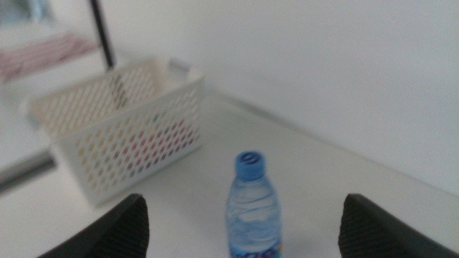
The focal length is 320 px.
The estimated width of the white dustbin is 264 millimeters.
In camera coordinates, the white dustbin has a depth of 490 millimeters.
